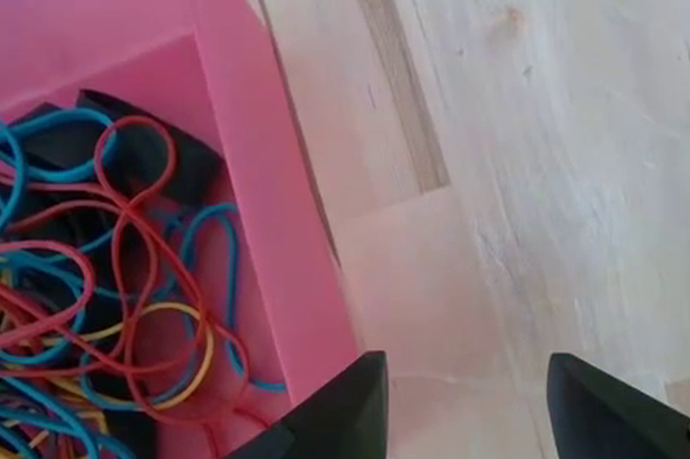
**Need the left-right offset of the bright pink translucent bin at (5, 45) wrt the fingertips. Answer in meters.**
0.166 meters left

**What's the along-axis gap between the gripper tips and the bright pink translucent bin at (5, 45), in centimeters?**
approx. 11.8 centimeters

